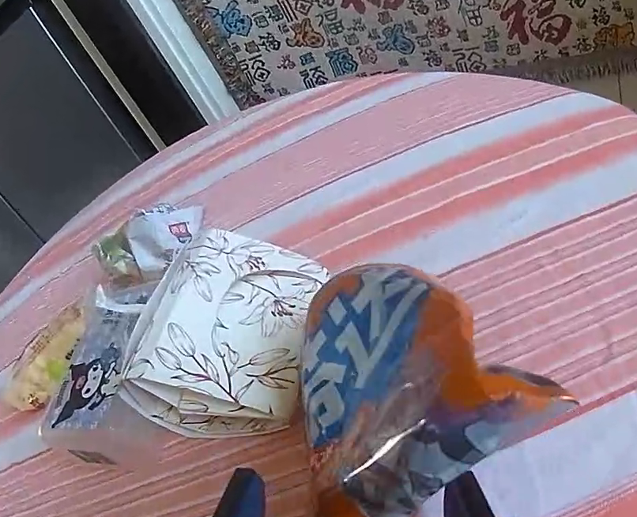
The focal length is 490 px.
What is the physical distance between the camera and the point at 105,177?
3.210ft

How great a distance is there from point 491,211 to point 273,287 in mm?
106

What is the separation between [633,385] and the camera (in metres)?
0.129

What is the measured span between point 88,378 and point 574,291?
20.1cm

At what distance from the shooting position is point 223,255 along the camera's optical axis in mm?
207

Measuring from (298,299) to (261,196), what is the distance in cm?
13.3

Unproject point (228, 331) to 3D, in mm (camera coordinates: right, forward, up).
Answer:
(-35, 185, -28)

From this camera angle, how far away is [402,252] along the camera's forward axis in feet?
0.730

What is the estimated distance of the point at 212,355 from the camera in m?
0.176

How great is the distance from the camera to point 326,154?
32.8cm

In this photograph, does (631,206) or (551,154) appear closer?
(631,206)

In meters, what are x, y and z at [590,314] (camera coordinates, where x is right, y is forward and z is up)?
(0.098, 0.156, -0.017)

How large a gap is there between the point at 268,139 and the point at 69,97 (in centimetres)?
68.1

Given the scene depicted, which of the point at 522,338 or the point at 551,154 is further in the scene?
the point at 551,154

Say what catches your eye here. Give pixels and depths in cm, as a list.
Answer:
- orange chip bag (384, 375): 11.0 cm

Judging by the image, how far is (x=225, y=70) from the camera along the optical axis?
84.1cm

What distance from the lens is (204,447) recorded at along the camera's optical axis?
0.600 ft

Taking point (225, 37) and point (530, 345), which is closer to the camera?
point (530, 345)
